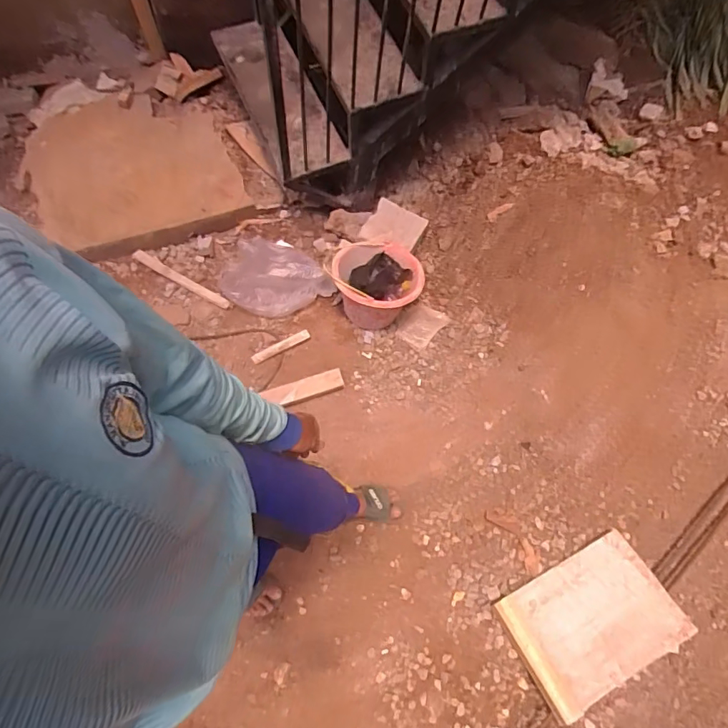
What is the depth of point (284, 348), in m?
1.553
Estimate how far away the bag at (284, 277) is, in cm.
158.6
